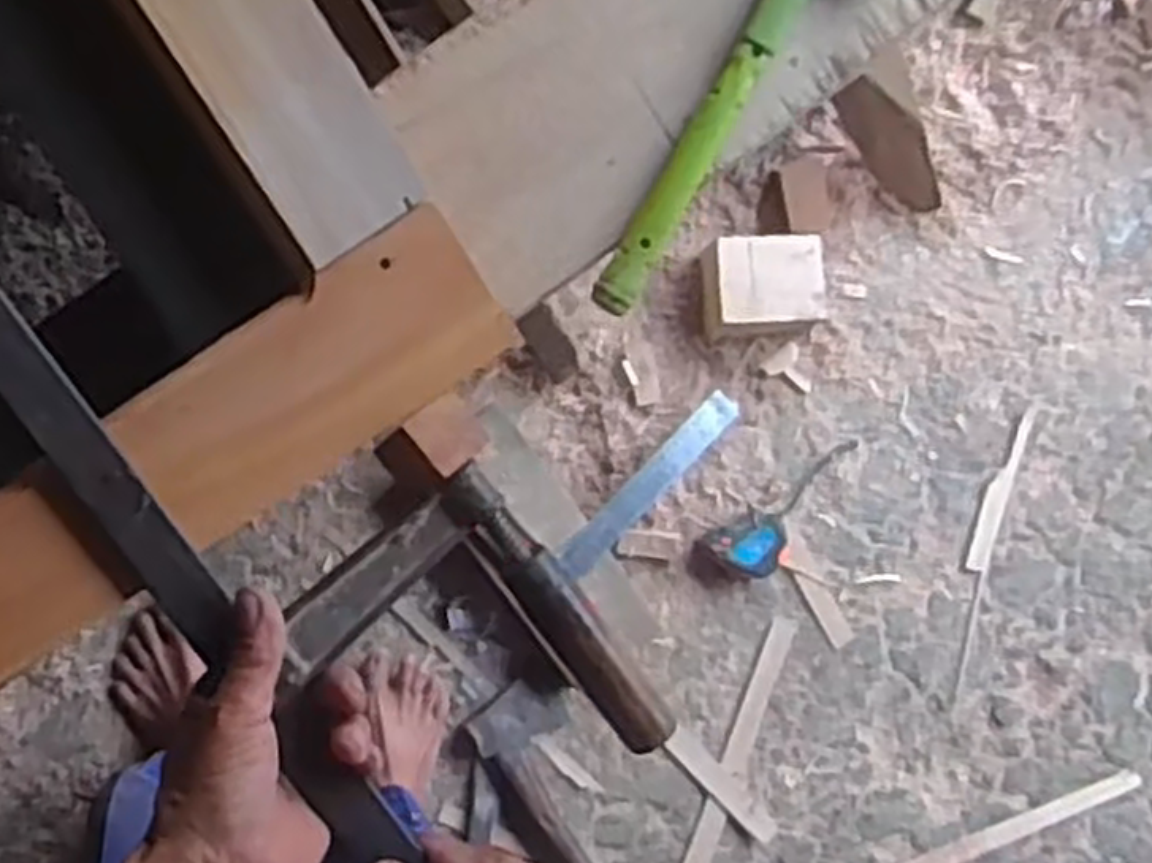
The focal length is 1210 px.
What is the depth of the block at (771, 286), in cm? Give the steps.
Edges: (699, 286), (826, 286)
True span ≈ 13.8 cm
Span in pixels = 826 - 699 = 127 px
Depth = focal length · true span / span in pixels = 1210 · 13.8 / 127 = 131.5 cm
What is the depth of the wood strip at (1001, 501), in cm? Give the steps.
Edges: (1024, 410), (972, 574)
True span ≈ 19.9 cm
Span in pixels = √((1024 - 972)² + (574 - 410)²) = 172 px
Depth = focal length · true span / span in pixels = 1210 · 19.9 / 172 = 140.0 cm
